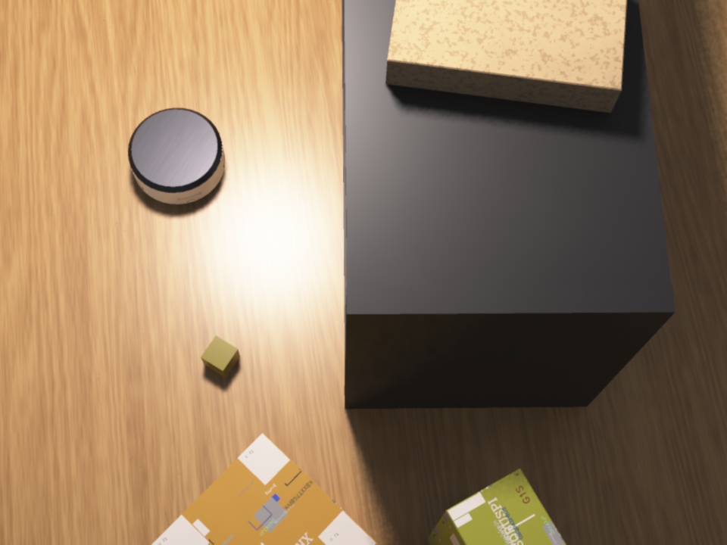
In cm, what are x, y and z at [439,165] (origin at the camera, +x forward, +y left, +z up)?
(73.5, -5.1, 7.1)

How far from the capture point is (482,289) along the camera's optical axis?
0.705 m

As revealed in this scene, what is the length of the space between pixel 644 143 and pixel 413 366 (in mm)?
232

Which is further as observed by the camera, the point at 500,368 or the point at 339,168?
the point at 339,168

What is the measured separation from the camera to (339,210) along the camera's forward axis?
101.2 cm

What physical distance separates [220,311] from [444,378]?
9.05 inches

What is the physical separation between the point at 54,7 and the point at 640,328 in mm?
665

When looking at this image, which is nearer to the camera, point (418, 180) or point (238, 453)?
point (418, 180)

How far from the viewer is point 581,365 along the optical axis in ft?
2.698

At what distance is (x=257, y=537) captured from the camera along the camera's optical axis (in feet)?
2.897

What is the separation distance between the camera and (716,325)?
0.981 meters

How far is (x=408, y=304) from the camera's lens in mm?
701

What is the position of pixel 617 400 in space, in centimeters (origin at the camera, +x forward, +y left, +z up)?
(95.6, -22.0, -11.1)

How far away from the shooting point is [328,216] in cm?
100.9

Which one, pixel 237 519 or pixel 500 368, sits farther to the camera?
pixel 237 519

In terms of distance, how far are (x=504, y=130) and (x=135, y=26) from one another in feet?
1.573

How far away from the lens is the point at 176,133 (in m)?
0.996
